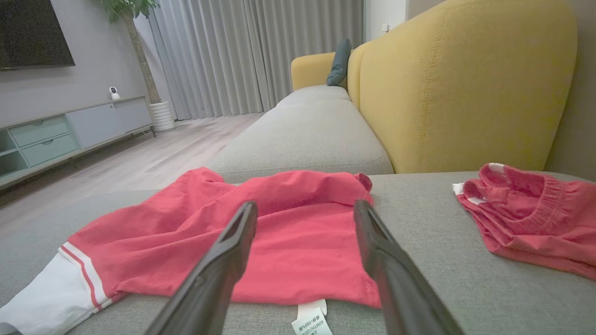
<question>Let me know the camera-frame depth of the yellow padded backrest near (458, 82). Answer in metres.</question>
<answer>0.47 metres</answer>
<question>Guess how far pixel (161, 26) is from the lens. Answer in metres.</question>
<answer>3.62 metres</answer>
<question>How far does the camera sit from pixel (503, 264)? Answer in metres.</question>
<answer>0.21 metres</answer>
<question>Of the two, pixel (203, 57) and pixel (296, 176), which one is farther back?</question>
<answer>pixel (203, 57)</answer>
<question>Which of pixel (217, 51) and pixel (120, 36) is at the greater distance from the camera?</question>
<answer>pixel (217, 51)</answer>
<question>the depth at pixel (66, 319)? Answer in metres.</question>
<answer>0.21 metres</answer>
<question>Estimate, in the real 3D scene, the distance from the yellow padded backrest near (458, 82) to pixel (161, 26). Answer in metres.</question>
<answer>4.30 metres</answer>
